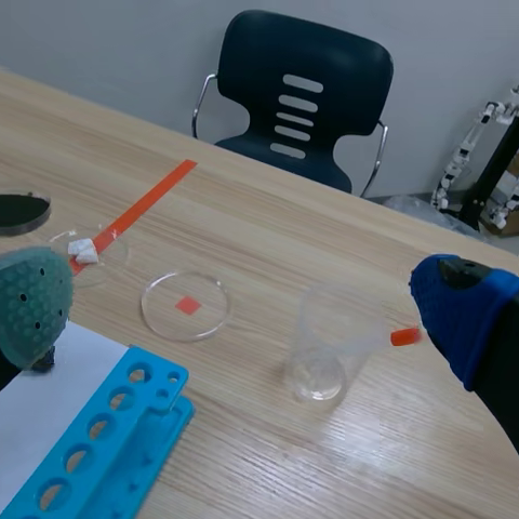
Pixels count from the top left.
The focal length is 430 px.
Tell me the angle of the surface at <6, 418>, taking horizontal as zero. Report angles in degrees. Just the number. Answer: 0
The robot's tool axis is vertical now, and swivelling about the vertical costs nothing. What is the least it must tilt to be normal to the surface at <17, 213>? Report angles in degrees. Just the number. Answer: 3
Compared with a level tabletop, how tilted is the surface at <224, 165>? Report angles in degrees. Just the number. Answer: 0
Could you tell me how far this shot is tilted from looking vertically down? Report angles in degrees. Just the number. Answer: 47
